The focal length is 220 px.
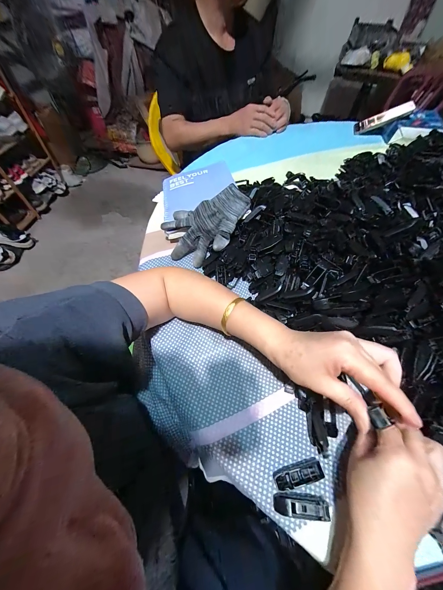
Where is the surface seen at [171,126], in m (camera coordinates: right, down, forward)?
(-0.199, -0.672, 0.866)

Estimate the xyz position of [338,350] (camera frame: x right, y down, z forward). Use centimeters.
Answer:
(10.4, 5.0, 19.4)

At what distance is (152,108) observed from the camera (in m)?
0.980

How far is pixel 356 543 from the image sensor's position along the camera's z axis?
0.630 ft

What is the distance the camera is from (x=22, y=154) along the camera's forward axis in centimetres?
178.8

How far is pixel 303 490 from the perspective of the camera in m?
0.248

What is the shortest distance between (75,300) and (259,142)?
0.793 m

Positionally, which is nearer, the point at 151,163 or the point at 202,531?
the point at 202,531

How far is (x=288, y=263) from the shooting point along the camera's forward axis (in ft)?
1.170

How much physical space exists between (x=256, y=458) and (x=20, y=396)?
25.5 cm

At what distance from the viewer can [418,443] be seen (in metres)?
0.220

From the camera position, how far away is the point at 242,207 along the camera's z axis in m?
0.412

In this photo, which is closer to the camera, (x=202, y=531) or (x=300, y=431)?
(x=300, y=431)

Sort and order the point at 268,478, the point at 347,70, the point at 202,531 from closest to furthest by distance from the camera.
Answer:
the point at 268,478 < the point at 202,531 < the point at 347,70

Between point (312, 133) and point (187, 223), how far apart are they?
2.242 ft

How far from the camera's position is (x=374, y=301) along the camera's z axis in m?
0.300

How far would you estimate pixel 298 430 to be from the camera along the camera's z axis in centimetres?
27.9

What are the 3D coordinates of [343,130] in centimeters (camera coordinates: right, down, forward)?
(43.2, -58.5, 77.2)

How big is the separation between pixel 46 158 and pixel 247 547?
2.858 metres

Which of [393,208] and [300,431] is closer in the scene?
[300,431]

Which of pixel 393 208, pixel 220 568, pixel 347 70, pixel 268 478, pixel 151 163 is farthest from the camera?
pixel 151 163

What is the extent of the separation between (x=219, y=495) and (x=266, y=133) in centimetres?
101.7

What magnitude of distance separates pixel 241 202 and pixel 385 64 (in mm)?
1876
